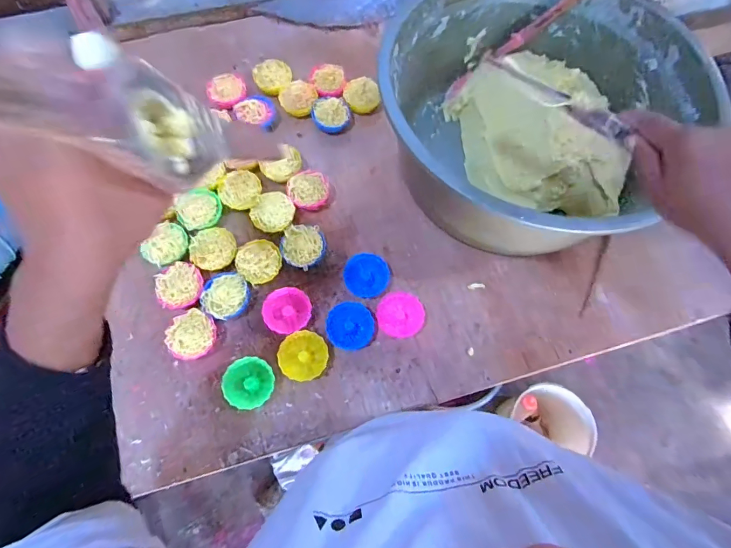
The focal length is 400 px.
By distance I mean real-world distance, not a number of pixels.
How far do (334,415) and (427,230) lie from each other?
11.41 inches

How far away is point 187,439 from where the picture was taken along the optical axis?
47.4 cm

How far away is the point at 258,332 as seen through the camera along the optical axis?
53.2 centimetres

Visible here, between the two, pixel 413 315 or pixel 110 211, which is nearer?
pixel 110 211

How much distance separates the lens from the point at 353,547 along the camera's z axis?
25.1 centimetres

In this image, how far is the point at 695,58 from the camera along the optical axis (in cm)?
50.4

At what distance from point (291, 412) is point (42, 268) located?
33.0 cm

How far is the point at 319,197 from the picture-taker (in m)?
0.573

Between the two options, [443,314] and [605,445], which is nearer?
[443,314]

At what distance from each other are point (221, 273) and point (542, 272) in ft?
1.475

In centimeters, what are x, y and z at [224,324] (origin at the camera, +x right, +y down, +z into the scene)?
(-18.7, 6.7, 52.9)

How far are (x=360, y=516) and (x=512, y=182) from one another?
1.530 feet

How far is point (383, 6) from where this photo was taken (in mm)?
740

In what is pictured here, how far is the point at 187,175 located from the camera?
23.0cm

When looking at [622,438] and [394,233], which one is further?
[622,438]

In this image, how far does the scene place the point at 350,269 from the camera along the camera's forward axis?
551mm

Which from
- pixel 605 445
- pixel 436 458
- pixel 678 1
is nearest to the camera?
pixel 436 458

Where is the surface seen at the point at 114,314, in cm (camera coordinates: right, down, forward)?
(-32.7, 5.3, 51.9)

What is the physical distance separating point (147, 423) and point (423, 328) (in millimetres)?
361

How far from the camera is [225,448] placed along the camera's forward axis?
0.474 meters

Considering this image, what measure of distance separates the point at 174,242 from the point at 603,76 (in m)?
0.673

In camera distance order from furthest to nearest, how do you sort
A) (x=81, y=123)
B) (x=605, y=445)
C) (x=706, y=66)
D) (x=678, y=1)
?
(x=605, y=445) > (x=678, y=1) > (x=706, y=66) > (x=81, y=123)

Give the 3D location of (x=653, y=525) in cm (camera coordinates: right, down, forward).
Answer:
(16.4, 14.3, 22.7)
